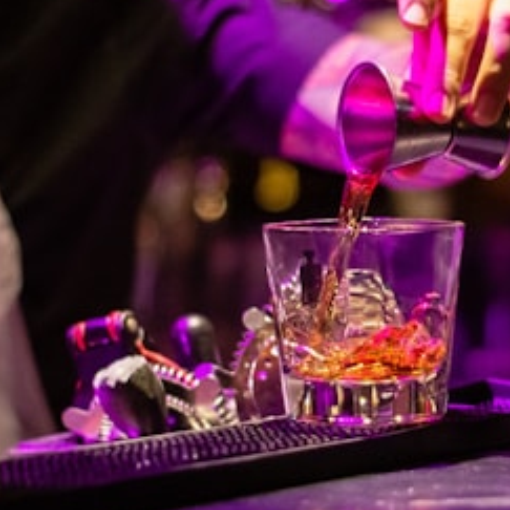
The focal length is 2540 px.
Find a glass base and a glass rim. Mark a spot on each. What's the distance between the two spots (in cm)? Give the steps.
Glass base: pixel (368, 401), depth ≈ 110.1 cm
Glass rim: pixel (366, 225), depth ≈ 113.1 cm
Difference across the image ≈ 7.7 cm
Depth difference = 113.1 - 110.1 = 3.0 cm
Distance = √(difference across the image² + depth difference²) = √(7.7² + 3.0²) = 8.3 cm
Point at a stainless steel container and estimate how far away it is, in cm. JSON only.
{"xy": [414, 135], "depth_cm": 112.6}
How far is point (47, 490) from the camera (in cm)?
98.3
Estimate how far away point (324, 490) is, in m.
1.038
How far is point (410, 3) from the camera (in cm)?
120.9
